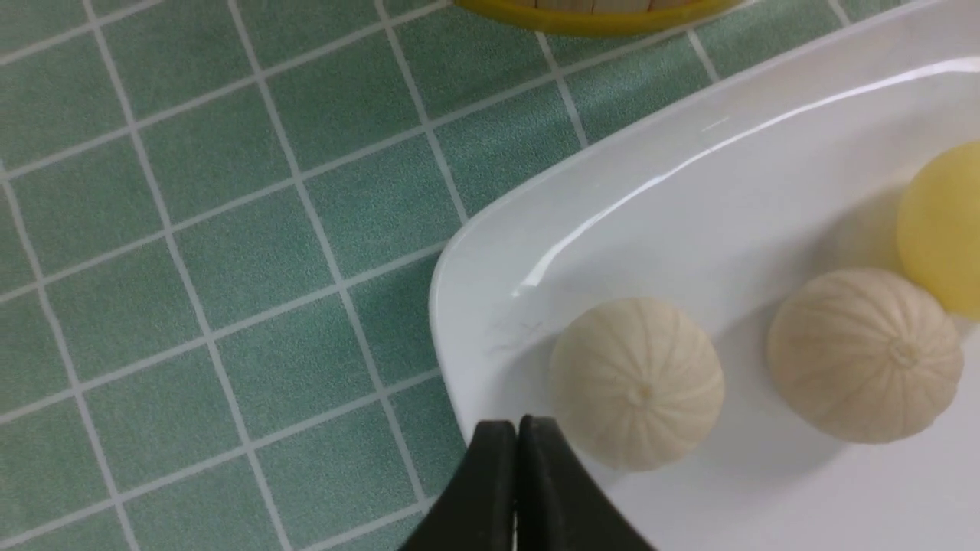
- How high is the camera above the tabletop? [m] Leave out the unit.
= 0.236
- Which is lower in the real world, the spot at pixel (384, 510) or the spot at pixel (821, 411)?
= spot at pixel (384, 510)
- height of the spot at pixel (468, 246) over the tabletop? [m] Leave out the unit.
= 0.024
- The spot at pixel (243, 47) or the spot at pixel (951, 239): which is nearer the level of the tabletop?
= spot at pixel (243, 47)
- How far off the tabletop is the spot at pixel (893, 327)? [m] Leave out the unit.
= 0.044
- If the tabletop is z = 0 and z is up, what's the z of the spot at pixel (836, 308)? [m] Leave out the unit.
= 0.038
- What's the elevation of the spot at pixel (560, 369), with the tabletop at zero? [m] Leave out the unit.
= 0.031
